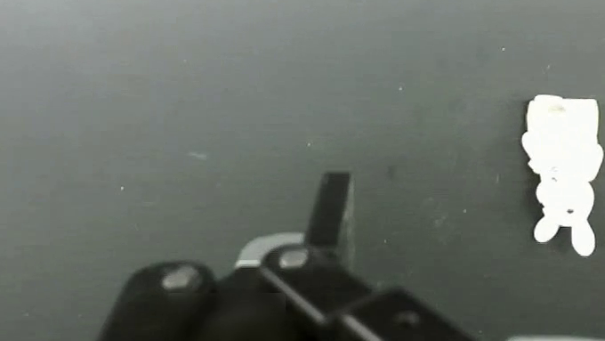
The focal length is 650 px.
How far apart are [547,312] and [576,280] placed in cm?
3.0

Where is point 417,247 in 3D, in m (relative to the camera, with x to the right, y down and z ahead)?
(0.075, 0.050, 0.420)

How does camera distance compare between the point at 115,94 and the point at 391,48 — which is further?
the point at 115,94

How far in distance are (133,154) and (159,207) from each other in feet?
0.121

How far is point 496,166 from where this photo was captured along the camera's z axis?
397 millimetres

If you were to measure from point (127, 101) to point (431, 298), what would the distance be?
229 millimetres

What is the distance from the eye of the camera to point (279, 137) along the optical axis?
0.409 m

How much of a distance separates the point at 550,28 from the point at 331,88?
136 mm

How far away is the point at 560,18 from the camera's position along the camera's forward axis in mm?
364

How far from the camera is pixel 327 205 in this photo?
0.143m

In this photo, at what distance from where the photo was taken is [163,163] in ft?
1.394

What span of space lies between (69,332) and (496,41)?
13.30 inches

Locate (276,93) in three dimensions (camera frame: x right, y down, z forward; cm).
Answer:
(-1.5, -4.7, 40.1)

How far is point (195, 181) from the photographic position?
42.5 centimetres

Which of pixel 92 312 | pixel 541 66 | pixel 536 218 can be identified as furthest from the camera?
pixel 92 312

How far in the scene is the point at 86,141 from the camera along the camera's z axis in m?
0.428

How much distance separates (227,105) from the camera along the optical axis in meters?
0.407

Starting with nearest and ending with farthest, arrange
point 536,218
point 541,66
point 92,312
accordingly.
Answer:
point 541,66, point 536,218, point 92,312

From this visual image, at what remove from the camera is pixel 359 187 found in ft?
1.352

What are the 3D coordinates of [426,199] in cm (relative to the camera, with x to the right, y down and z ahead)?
(7.9, 1.9, 40.9)

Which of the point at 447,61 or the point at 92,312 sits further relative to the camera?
the point at 92,312

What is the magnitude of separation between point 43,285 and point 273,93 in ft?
0.659

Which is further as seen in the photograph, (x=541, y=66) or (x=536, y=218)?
(x=536, y=218)
